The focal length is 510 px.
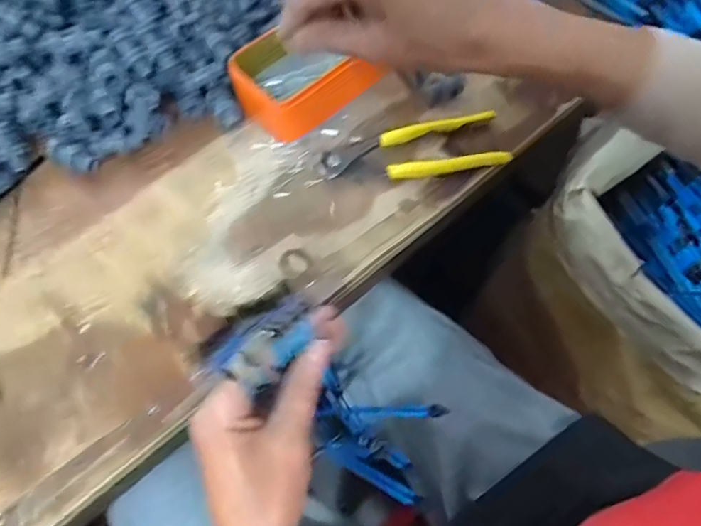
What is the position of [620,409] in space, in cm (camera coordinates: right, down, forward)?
(32.0, 17.4, 58.3)

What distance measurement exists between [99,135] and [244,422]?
28.7 centimetres

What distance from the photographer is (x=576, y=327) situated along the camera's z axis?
57.0 centimetres

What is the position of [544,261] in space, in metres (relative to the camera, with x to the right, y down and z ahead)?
(0.214, -0.001, 0.546)

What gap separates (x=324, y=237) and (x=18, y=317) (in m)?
0.23

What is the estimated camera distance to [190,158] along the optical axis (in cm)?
44.8

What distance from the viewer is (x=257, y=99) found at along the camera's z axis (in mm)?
428

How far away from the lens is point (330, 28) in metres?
0.31

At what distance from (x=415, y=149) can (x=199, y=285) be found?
8.49 inches

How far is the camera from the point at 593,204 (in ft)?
1.52

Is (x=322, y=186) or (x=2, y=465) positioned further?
(x=322, y=186)

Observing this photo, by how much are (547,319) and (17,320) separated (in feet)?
1.74

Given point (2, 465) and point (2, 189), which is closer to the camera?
point (2, 465)

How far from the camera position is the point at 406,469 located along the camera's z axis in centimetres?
46.6

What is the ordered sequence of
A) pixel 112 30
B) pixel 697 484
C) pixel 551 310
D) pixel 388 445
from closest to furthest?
1. pixel 697 484
2. pixel 112 30
3. pixel 388 445
4. pixel 551 310

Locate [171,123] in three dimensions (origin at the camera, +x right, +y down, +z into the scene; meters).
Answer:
(-0.158, -0.124, 0.458)

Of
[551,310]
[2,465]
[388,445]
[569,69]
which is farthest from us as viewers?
[551,310]

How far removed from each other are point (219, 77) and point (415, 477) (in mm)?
398

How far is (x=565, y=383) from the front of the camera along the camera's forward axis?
2.041 feet

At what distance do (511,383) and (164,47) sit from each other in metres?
0.43

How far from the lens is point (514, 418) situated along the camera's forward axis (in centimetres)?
45.1

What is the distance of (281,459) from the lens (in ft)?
0.88
